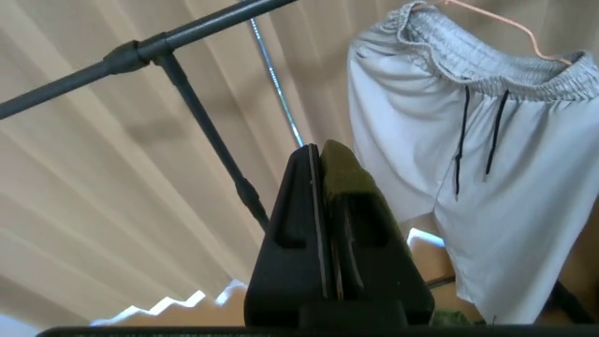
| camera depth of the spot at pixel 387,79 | 0.466 meters |
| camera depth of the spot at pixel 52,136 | 0.727 meters |
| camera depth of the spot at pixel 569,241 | 0.474 meters |
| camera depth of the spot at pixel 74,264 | 1.101 meters |
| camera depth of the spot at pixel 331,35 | 0.611 meters |
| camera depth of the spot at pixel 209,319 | 1.304 meters |
